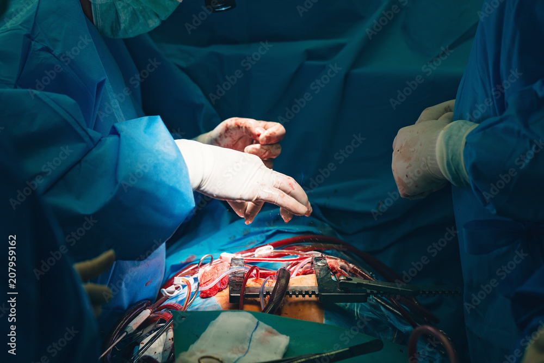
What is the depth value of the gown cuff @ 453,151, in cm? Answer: It's 46.9 centimeters away.
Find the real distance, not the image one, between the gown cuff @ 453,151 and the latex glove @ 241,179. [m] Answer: roughly 0.299 meters
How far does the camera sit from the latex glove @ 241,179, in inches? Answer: Depth: 24.4 inches.
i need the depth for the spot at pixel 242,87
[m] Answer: Around 0.756 meters.
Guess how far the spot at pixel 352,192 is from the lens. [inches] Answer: That's 30.1 inches.
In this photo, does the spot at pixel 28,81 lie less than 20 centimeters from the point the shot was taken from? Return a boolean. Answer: False
